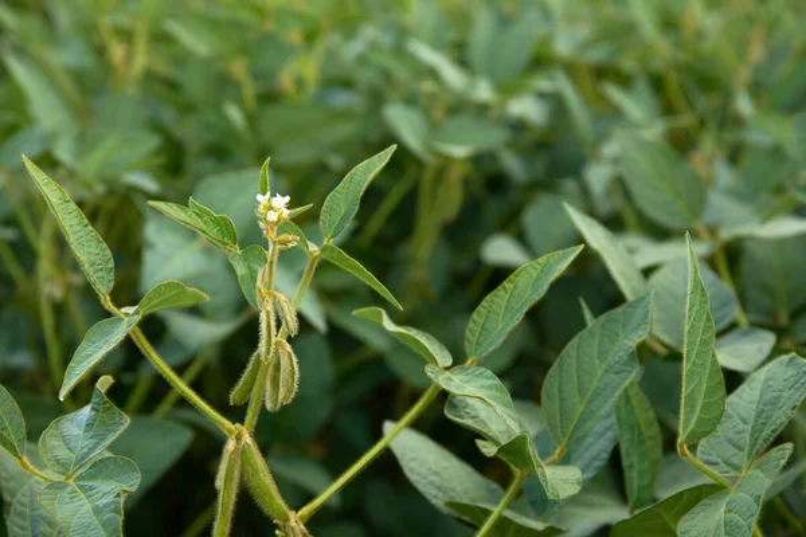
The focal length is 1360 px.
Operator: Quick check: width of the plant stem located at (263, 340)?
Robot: About 5 mm, judging by the image.
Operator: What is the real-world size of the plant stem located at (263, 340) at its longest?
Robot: Around 73 mm long.
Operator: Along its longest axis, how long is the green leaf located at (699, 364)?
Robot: Roughly 79 mm at its longest.
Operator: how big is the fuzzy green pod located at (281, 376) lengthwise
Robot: I'd say 27 mm.
